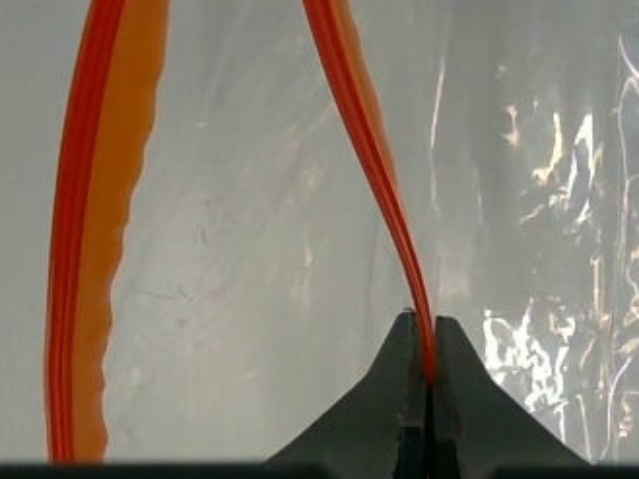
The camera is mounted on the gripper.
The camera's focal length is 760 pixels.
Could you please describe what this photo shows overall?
The photo is a close-up of clear, shiny plastic that looks like a bag, with two red and orange strips running along it. Dark gripper fingers come in from the bottom and meet the end of one strip. Bright reflections show on the wrinkled plastic at the right.

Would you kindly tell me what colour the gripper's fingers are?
Dark grey or black

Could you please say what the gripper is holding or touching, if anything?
The gripper appears to be pinching a red strip on the clear plastic.

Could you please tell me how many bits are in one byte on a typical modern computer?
Eight bits

What depth would a depth sensor at the camera report for pixel x=197, y=443? (in m)
About 0.302 m

